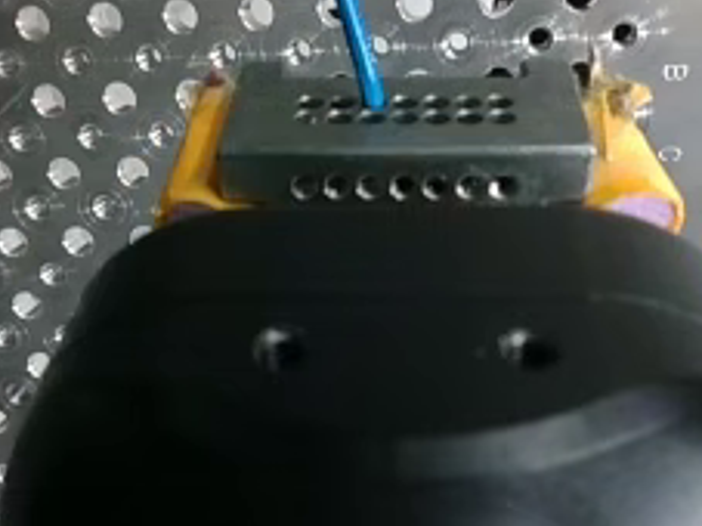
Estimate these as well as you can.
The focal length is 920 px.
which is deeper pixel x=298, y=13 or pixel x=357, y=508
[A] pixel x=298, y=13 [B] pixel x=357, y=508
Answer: [A]
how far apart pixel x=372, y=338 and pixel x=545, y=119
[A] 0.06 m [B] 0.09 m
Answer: [A]
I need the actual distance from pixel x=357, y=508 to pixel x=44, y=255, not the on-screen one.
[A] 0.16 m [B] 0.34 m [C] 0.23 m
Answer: [C]
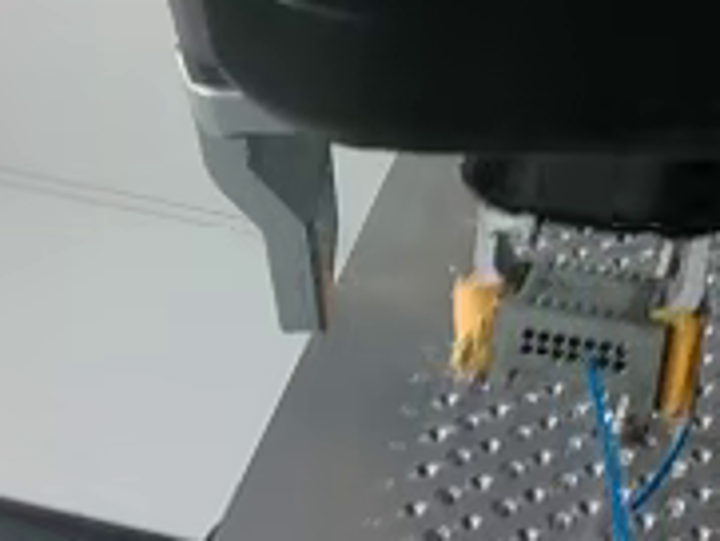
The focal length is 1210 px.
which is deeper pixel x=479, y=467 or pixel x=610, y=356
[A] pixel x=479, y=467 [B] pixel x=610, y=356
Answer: [A]
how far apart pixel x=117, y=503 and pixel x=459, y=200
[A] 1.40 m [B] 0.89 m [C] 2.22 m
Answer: [B]
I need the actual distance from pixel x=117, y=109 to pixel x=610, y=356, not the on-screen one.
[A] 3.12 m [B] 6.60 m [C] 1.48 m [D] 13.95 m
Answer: [C]
